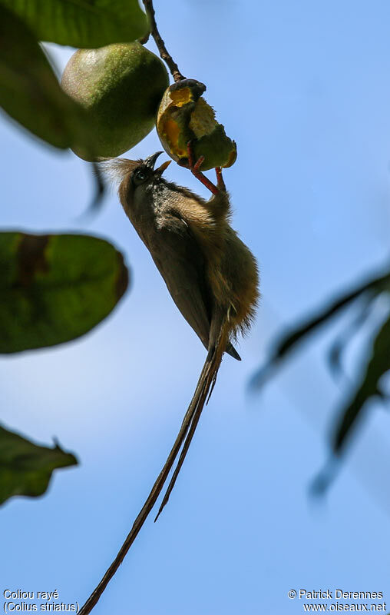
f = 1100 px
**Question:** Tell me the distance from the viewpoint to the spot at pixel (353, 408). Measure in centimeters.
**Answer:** 39.1 centimeters from the camera.

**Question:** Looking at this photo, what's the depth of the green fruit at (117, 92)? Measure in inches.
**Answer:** Approximately 24.9 inches.

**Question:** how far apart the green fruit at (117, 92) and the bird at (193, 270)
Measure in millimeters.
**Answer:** Close to 161 millimeters.

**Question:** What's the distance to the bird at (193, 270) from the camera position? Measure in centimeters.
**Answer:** Around 75.2 centimeters.

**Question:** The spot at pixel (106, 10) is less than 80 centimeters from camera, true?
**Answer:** yep

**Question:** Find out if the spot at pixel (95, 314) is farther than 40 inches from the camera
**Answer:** nope

